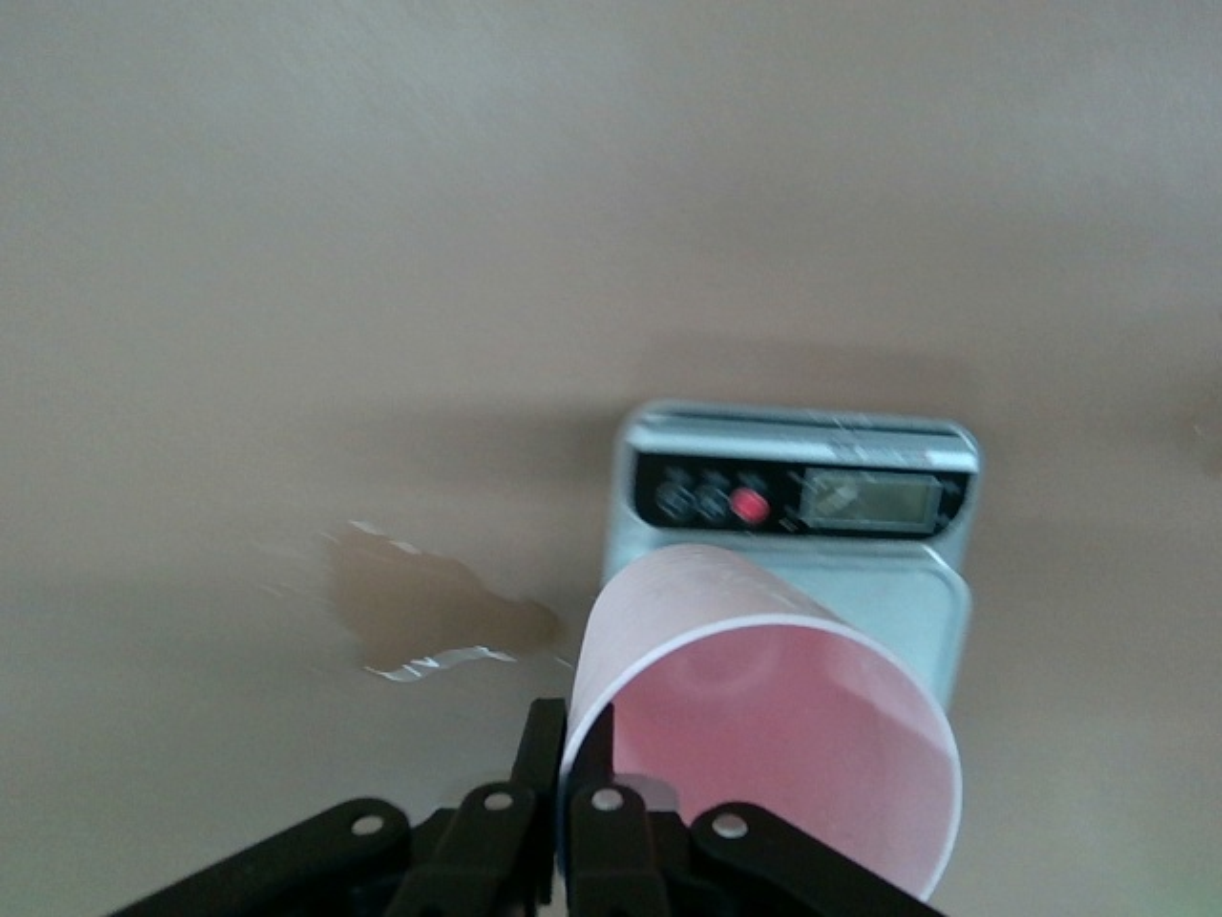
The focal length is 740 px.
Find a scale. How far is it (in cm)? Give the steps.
Pixel: (850, 505)
Edges: (609, 531), (959, 564)
Size in pixels = sqrt((959 - 609)**2 + (564 - 531)**2) = 352 px
Actual size ~ 15.1 cm
Depth = focal length * actual size / size in pixels = 740 * 15.1 / 352 = 31.7 cm
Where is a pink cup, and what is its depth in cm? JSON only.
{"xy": [753, 698], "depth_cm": 22.1}
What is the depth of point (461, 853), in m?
0.10
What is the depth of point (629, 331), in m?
0.29
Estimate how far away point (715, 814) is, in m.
0.11
